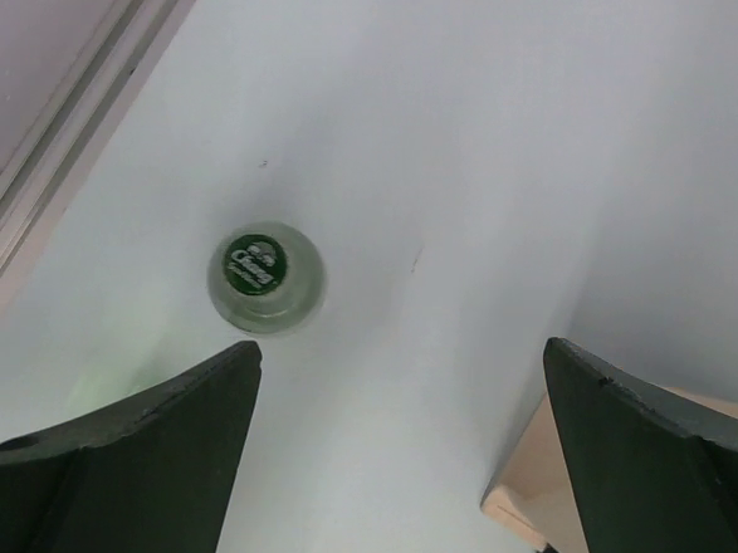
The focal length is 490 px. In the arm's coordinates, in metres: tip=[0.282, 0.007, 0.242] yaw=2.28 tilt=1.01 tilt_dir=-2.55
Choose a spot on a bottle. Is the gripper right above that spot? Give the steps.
Bottle: pixel (267, 267)
Where the gripper would land: (346, 348)
Gap right in the image ≈ -0.045 m
Gap up in the image ≈ 0.035 m
Image right, in the arm's axes = (cos(yaw), sin(yaw)) = (cos(2.28), sin(2.28)) = (-0.651, 0.759)
Image up, in the arm's axes = (-sin(yaw), cos(yaw)) = (-0.759, -0.651)
Move = gap right × image right + gap up × image up = -0.045 × (-0.651, 0.759) + 0.035 × (-0.759, -0.651) = (0.003, -0.057) m
Target = tip + move = (0.282, 0.007) + (0.003, -0.057) = (0.285, -0.050) m
Distance to move = √(0.003² + (-0.057)²) = 0.057 m
Lined up (within 0.02 m)? 0.057 ≥ 0.02, so no
